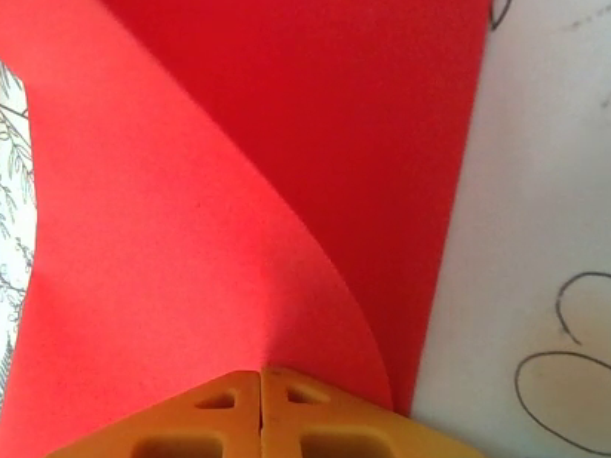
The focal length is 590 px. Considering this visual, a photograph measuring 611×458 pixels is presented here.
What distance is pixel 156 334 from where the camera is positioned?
0.112 m

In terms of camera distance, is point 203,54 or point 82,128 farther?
point 82,128

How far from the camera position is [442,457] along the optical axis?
0.226 ft

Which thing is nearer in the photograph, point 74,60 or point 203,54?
point 203,54

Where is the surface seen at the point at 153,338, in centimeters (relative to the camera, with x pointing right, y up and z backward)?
(-2.9, -2.1, -11.3)

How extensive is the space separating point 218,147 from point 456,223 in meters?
0.036

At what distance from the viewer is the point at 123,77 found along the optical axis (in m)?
0.090

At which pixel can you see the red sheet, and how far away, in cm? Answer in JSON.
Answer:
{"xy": [230, 98], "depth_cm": 7.1}

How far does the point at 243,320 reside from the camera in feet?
0.308

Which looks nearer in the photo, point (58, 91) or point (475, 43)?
point (475, 43)

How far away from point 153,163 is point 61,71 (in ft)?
0.087

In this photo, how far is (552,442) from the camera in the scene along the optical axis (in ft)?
0.218

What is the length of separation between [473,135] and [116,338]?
8.9 cm

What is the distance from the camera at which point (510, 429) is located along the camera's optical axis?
0.069 m

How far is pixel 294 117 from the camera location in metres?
0.070

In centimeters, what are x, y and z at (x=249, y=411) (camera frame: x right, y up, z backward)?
(-0.7, -2.4, -7.8)

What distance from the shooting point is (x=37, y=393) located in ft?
0.501

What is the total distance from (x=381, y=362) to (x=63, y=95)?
7.5 cm
